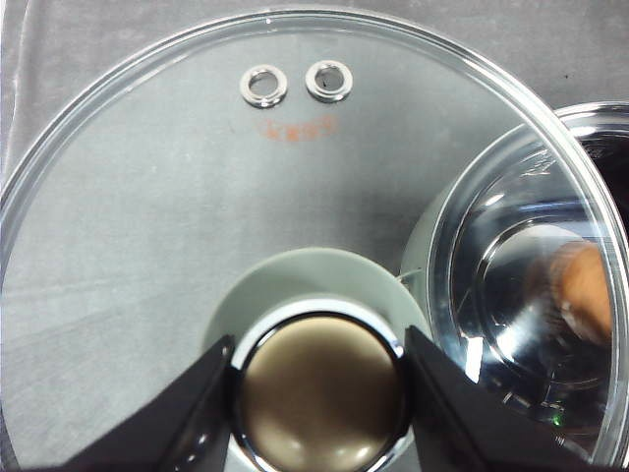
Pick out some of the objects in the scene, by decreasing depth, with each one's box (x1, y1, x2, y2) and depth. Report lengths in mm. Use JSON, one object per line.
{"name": "metal ring", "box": [306, 60, 353, 103], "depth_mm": 454}
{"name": "stainless steel pot", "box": [402, 102, 629, 465], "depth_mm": 361}
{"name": "light green cup", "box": [205, 248, 429, 470], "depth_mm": 116}

